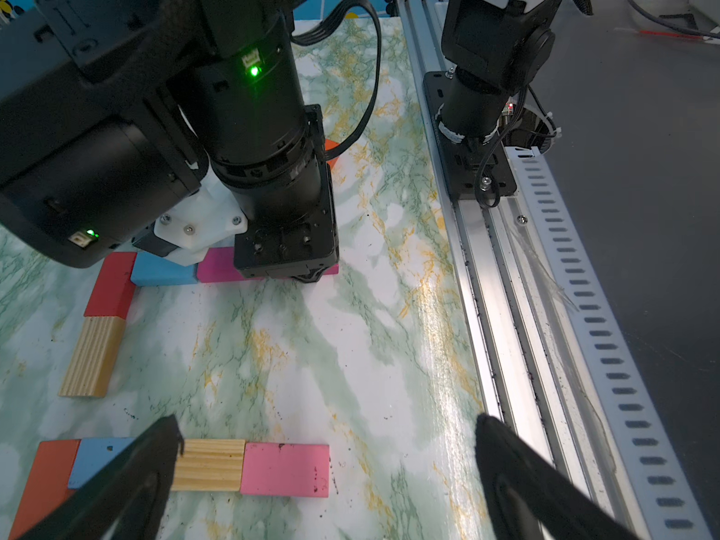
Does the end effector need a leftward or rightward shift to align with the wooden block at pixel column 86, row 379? Left.
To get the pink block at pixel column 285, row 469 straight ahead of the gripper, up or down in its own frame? The gripper should go down.
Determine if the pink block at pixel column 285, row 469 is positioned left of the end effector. yes
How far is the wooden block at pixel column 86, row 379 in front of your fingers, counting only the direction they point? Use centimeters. 11.5 centimeters from the fingertips.
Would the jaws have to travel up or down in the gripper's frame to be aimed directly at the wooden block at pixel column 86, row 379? Move the gripper down.
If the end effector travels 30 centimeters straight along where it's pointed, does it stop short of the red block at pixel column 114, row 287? no
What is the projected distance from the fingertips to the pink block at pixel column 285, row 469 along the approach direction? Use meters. Something like 0.066 meters.
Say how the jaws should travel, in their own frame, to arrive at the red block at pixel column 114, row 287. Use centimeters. Move the gripper 18.6 centimeters left, 6.0 centimeters down and 17.5 centimeters forward.
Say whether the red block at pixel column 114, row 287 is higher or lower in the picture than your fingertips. In the picture, the red block at pixel column 114, row 287 appears higher than the fingertips.
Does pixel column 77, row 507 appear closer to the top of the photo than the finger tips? No.
